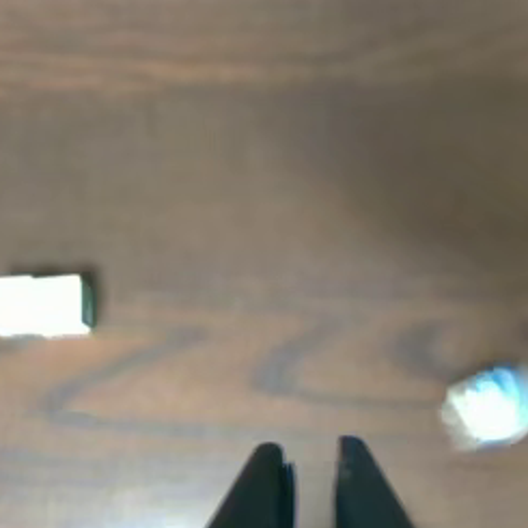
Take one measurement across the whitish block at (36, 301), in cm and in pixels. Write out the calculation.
Physical size ≈ 3.6 cm
Edge pixels: (36, 275), (38, 334)
Size in pixels = √((38 - 36)² + (334 - 275)²) = 59 px
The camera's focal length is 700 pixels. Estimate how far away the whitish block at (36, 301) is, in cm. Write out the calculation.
Distance from the camera = focal length · physical size / size in pixels = 700 · 3.6 / 59 = 42.7 cm
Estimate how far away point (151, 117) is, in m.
0.504
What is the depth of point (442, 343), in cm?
45.2
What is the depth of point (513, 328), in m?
0.454
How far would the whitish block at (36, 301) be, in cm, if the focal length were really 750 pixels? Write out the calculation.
Distance from the camera = focal length · physical size / size in pixels = 750 · 3.6 / 59 = 45.8 cm
